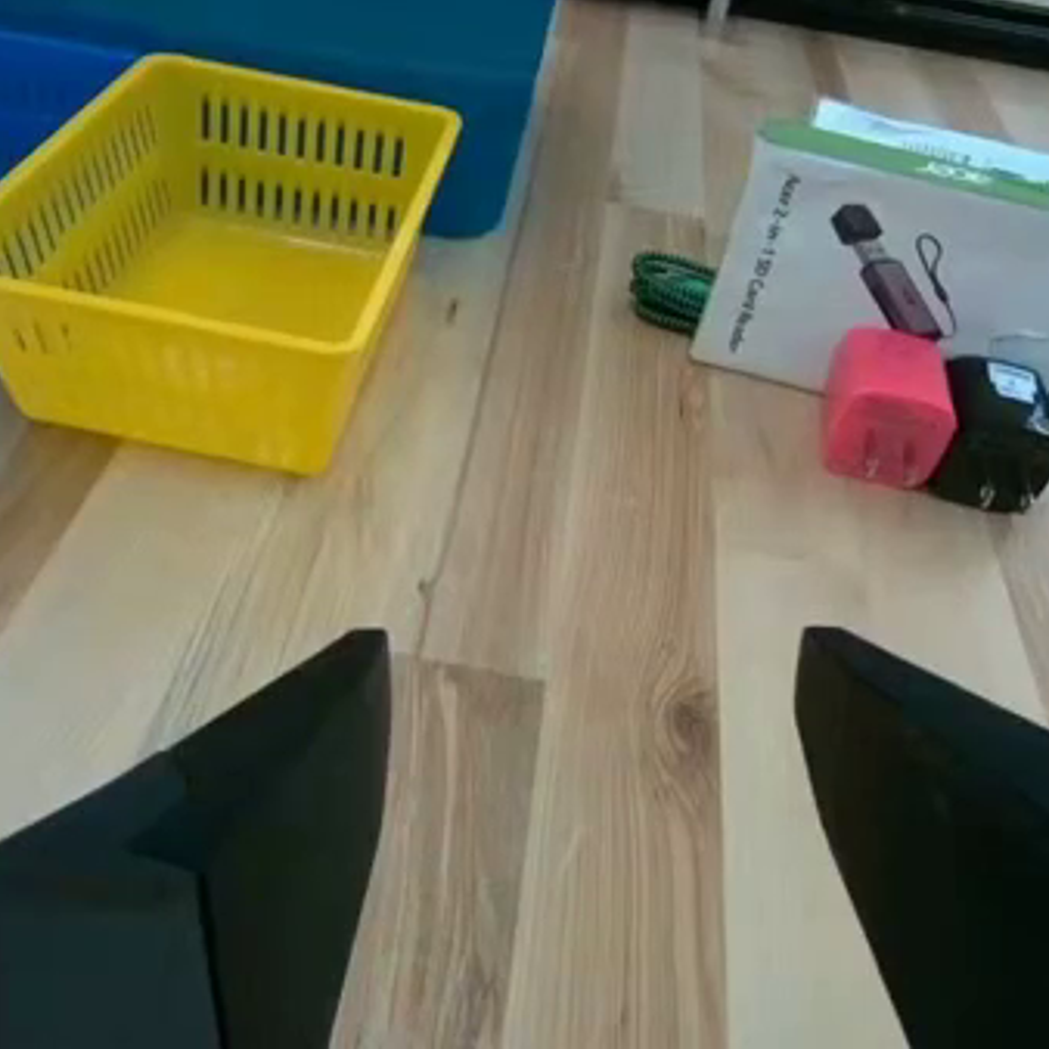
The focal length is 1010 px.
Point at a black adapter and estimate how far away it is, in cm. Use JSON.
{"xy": [1007, 454], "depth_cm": 29.7}
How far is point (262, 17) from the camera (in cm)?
51.1
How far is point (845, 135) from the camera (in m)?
0.307
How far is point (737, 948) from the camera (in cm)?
20.6
